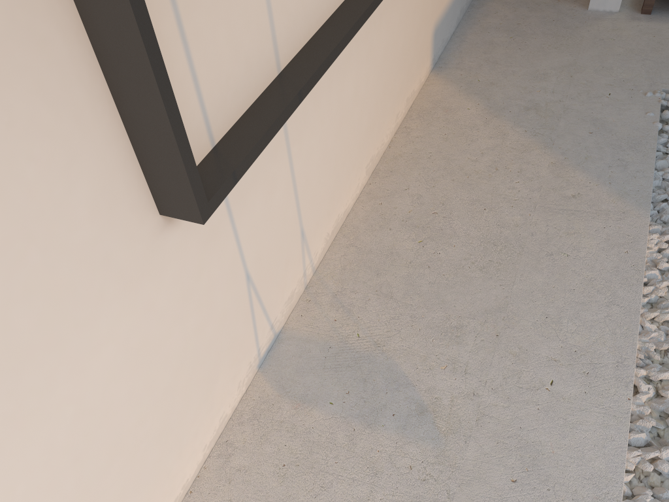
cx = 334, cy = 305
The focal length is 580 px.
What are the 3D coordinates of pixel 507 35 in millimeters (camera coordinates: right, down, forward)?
(945, -1470, 3143)

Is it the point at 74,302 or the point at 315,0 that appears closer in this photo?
the point at 74,302

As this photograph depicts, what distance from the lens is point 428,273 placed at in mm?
2040

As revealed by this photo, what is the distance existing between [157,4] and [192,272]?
1.85 feet

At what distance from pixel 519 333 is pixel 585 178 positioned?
2.85ft

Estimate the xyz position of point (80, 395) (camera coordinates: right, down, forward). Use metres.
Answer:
(-0.48, 0.17, 1.09)

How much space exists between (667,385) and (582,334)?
28 centimetres

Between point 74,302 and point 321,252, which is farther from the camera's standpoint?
point 321,252

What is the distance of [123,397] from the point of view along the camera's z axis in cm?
121

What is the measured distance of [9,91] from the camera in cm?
80

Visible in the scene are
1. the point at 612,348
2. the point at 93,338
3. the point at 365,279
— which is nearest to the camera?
the point at 93,338

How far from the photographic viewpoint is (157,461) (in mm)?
1401

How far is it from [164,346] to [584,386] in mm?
1194

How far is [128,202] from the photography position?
1081mm

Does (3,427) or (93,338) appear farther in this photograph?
(93,338)

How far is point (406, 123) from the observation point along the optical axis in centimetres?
267

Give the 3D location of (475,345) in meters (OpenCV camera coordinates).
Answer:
(0.45, 0.13, 1.82)

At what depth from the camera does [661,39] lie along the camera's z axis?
298 centimetres

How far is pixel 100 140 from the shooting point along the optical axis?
3.22 feet

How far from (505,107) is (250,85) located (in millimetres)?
1721

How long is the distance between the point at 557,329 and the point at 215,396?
108cm

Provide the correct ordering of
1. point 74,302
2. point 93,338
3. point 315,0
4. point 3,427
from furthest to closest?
point 315,0 → point 93,338 → point 74,302 → point 3,427

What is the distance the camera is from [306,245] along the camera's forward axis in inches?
76.8
